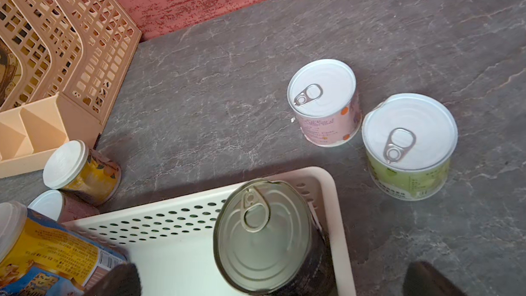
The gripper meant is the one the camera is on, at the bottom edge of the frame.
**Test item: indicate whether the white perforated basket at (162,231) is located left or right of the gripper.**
left

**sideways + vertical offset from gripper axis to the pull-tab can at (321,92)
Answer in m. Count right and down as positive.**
(+0.057, +0.030)

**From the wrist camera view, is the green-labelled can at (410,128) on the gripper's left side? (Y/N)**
N

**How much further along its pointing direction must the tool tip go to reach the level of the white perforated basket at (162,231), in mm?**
171

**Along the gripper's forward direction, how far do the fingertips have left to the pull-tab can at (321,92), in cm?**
23.0

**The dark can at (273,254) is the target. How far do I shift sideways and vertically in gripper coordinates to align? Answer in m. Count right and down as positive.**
(+0.003, +0.074)

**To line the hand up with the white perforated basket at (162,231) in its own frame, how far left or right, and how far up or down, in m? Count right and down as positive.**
(-0.119, +0.163)

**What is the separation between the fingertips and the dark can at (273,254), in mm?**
102

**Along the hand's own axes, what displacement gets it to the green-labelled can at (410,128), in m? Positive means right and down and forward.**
(+0.125, +0.034, +0.162)

